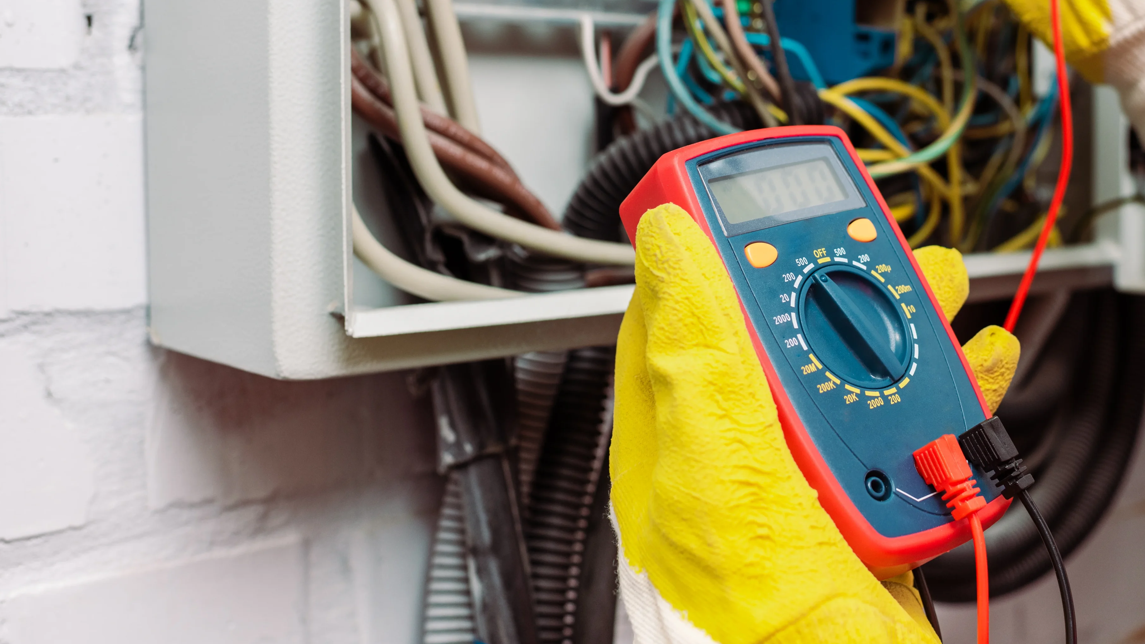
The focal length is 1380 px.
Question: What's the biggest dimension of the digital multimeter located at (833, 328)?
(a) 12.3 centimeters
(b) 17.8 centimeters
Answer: a

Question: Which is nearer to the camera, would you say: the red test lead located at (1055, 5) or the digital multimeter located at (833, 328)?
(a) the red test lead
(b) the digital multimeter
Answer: b

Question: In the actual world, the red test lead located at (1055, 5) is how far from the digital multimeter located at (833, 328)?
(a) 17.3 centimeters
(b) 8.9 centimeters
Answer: a

